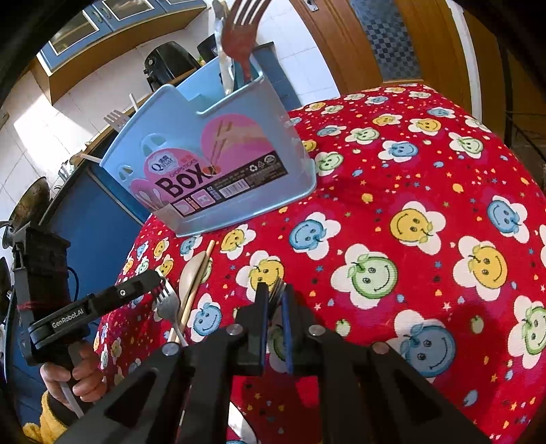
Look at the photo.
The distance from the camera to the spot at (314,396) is 82 mm.
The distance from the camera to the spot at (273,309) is 116 mm.
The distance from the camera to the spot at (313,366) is 66 mm.
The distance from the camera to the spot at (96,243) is 469 mm.
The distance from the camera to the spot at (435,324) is 73 mm.
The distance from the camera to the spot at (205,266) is 188 mm.
